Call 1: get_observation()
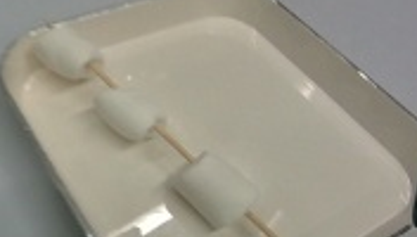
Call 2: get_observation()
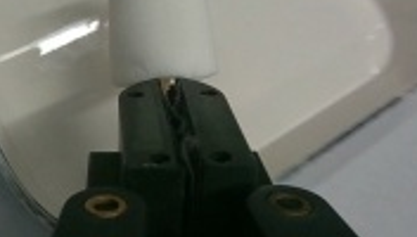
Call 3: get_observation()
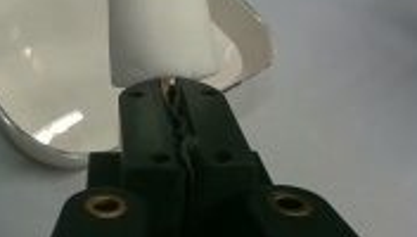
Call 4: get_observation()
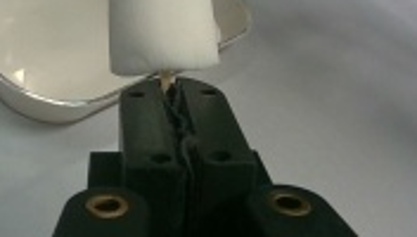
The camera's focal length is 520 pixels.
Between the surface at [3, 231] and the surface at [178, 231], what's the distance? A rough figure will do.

0.10 m

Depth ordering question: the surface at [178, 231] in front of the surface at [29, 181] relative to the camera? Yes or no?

yes

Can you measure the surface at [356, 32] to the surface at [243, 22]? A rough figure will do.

0.11 m

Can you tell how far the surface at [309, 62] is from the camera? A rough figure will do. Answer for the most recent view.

0.30 m

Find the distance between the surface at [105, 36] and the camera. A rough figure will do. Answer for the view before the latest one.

0.23 m

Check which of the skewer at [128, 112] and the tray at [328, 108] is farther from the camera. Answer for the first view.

the tray

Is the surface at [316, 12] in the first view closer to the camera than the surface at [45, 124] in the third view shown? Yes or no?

no

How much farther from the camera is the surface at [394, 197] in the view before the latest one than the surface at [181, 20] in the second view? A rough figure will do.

0.17 m

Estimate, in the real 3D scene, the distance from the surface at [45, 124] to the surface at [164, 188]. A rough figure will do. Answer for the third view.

0.13 m

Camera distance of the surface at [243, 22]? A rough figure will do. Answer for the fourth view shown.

0.27 m

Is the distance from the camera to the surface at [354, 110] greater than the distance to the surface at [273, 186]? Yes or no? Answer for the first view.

yes

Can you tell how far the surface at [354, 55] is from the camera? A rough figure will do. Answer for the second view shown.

0.18 m

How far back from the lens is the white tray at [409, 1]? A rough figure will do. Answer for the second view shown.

0.18 m

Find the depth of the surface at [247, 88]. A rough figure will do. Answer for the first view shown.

0.25 m

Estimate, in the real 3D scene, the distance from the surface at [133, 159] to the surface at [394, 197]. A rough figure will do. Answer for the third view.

0.21 m

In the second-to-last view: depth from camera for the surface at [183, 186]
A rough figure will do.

0.08 m

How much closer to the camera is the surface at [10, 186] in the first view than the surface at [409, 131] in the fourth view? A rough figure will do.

0.11 m

